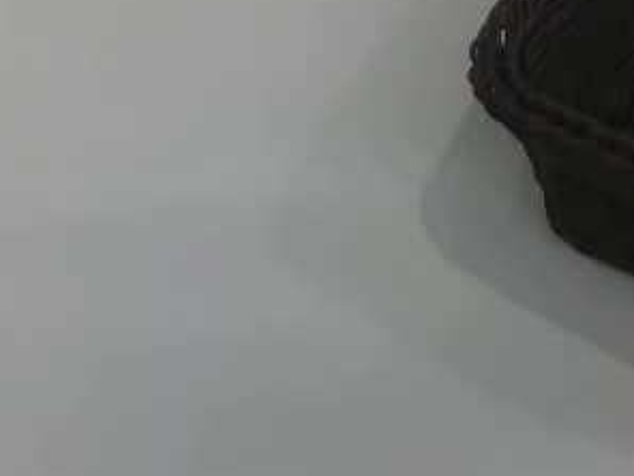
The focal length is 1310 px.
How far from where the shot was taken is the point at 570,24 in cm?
50.4

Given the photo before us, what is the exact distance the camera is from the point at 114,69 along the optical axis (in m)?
0.59

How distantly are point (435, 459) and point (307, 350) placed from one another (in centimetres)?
6.8

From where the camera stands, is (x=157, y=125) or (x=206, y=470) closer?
(x=206, y=470)

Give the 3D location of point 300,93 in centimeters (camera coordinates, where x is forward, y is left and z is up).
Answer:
(58.4, 0.7, 6.3)

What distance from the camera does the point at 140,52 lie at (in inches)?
23.49

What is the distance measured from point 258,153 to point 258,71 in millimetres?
44

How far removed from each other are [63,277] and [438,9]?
21.0 cm

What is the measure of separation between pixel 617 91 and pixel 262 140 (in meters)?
0.15

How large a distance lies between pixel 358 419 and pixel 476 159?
0.13m

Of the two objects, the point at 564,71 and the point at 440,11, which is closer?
the point at 564,71

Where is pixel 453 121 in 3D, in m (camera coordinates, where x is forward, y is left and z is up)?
(0.574, -0.059, 0.050)

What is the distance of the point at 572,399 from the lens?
1.650 ft

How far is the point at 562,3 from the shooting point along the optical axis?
0.49 meters

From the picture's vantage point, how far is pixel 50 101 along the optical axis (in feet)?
1.91

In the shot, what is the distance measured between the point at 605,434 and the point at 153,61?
0.846ft

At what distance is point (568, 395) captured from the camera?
1.653 feet

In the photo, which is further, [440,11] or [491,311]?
[440,11]

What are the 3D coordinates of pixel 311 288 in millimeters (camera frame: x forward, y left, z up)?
(532, 2, -20)

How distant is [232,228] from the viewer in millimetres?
547

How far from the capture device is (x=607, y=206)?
0.48 m
